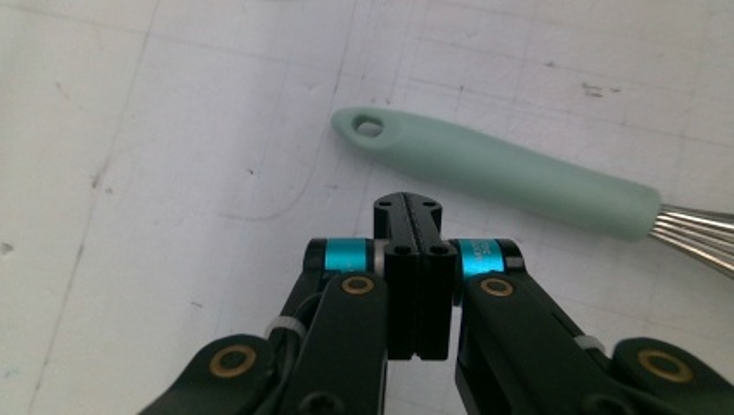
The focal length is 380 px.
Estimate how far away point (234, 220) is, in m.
0.174
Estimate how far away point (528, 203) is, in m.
0.153
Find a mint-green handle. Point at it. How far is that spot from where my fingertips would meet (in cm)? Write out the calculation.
Where the fingertips would meet: at (399, 232), depth: about 11.4 cm
Mint-green handle: at (430, 147), depth: about 14.9 cm
Forward = object depth - fingertip depth = 14.9 - 11.4 = 3.5 cm
Right of the fingertips: about 1.5 cm
Down from the fingertips: about -3.1 cm
Total distance = sqrt(forward^2 + right^2 + down^2) = sqrt(3.5^2 + 1.5^2 + (-3.1)^2) = 4.9 cm
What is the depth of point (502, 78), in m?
0.168
